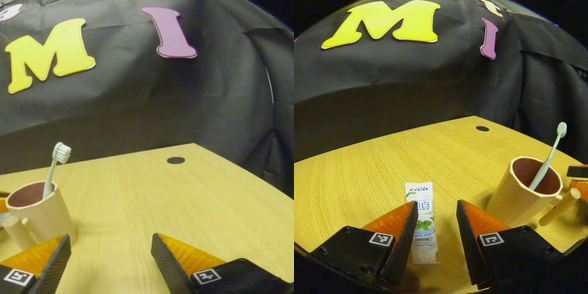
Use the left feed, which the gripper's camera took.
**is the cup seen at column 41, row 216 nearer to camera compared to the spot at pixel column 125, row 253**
yes

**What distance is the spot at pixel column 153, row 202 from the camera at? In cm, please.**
29.3 centimeters

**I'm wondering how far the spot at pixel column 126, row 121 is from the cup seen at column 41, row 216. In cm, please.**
46.1 centimeters

